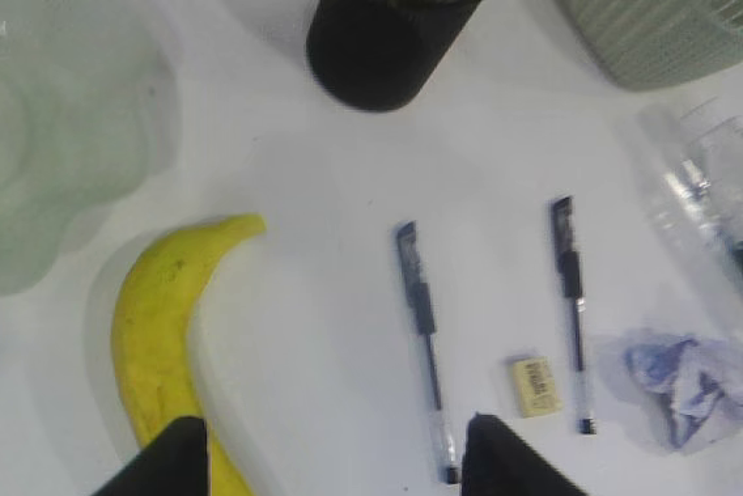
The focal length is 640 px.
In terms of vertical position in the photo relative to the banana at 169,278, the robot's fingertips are further down.
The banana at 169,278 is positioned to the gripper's left.
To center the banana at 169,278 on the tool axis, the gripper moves 0.08 metres left and 0.03 metres down.
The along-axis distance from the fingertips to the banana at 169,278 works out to 0.18 metres.
